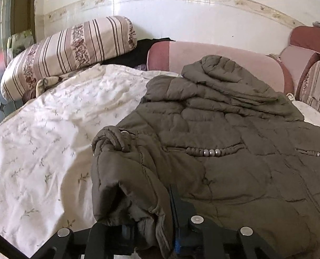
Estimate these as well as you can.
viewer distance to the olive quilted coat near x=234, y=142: 23.7 cm
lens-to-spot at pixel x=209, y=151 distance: 22.0 cm
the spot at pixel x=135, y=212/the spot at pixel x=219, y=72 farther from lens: The spot at pixel x=219, y=72
